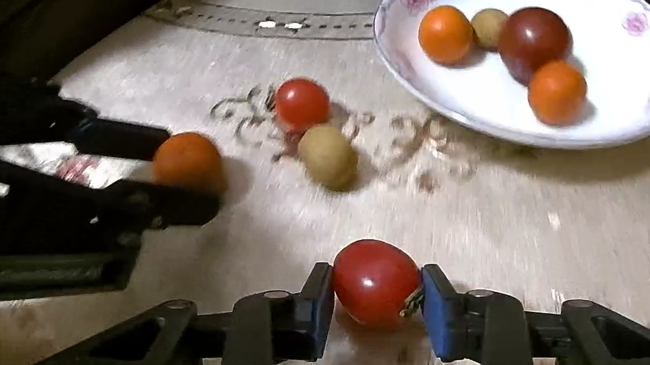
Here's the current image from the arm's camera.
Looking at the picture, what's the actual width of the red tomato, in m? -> 0.025 m.
